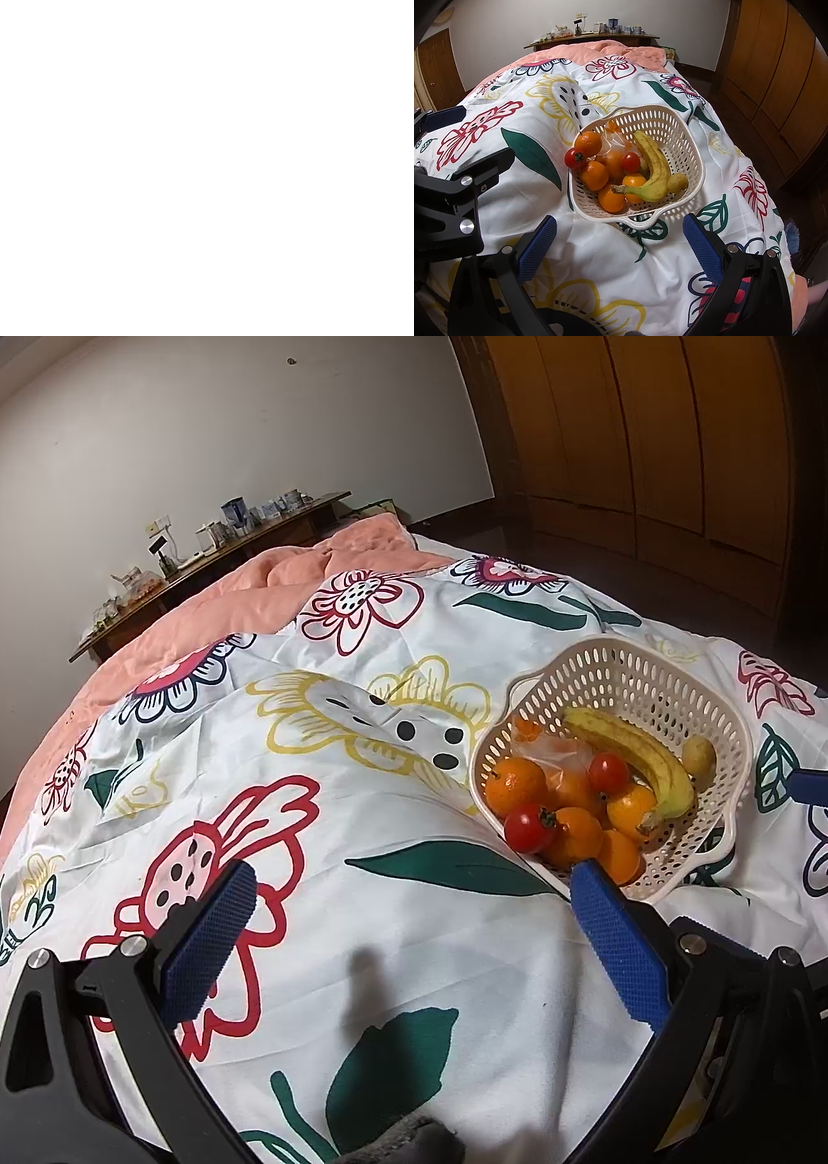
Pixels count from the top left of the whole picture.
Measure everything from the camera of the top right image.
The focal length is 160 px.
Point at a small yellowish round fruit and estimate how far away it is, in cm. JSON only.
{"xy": [677, 182], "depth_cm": 19.0}
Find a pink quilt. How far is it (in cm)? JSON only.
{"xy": [610, 50], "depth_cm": 79.7}
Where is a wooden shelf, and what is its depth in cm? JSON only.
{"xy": [599, 37], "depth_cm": 166.6}
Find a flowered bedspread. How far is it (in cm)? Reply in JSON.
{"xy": [610, 263], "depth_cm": 13.0}
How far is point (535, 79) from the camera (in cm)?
28.7
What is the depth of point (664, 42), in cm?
206.1
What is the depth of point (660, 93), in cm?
35.2
